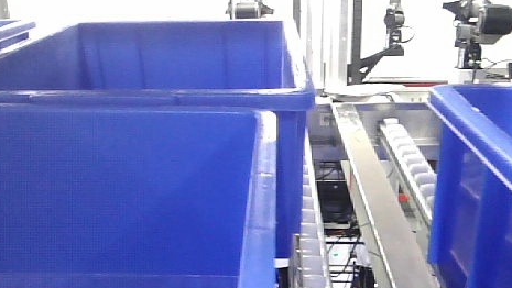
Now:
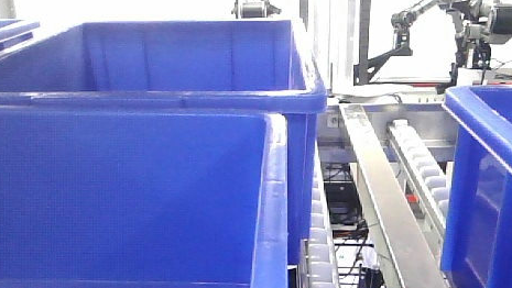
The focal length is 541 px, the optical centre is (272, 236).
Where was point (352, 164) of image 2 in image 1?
[344, 162]
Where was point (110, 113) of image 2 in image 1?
[107, 111]
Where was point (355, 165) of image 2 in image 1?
[346, 163]
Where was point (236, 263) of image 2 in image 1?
[229, 256]
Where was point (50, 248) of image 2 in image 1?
[48, 243]
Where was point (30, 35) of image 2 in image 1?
[26, 35]
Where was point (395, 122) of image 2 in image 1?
[386, 121]
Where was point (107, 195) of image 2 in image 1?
[103, 190]
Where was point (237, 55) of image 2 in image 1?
[230, 55]
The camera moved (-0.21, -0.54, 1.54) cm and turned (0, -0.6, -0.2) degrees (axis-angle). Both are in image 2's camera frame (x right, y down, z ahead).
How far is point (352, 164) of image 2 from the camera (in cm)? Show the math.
Match in image 1: (344, 162)
Lens distortion: small
Corrected for the turn = (344, 162) rotated by (0, 0.6, 0.2) degrees = (350, 162)
Disparity in x = 350 - 352 = -2 px, too small to triangulate
Depth by eye: about 79.7 cm
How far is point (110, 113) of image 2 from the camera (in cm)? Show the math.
Match in image 1: (107, 111)
Lens distortion: small
Corrected for the turn = (107, 111) rotated by (0, 0.6, 0.2) degrees = (114, 111)
Disparity in x = 114 - 110 = 4 px, too small to triangulate
Depth by eye: about 42.2 cm
